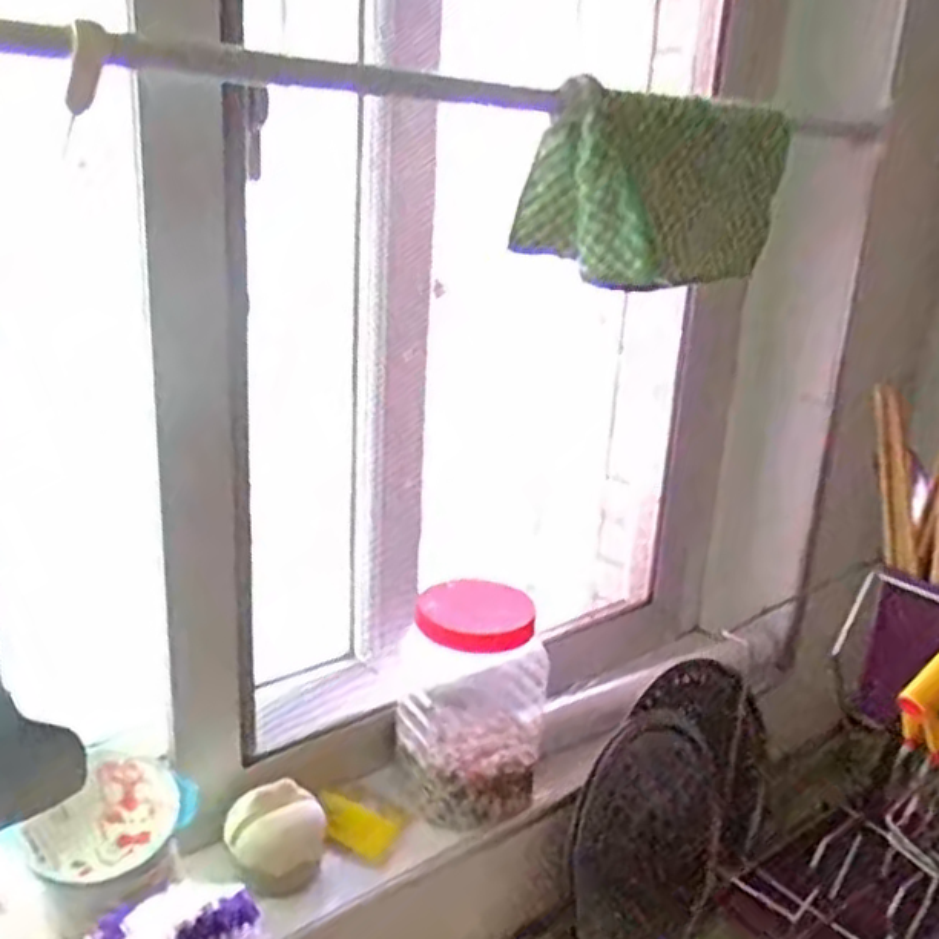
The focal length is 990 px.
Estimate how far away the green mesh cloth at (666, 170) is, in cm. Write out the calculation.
Edges: (525, 177), (771, 219)
Actual size ≈ 18.0 cm
Size in the image = √((771 - 525)² + (219 - 177)²) = 250 px
Depth = focal length · actual size / size in the image = 990 · 18.0 / 250 = 71.3 cm
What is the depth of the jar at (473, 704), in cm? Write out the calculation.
Edges: (481, 579), (460, 831)
Actual size ≈ 18.9 cm
Size in the image = √((481 - 460)² + (831 - 579)²) = 253 px
Depth = focal length · actual size / size in the image = 990 · 18.9 / 253 = 74.0 cm
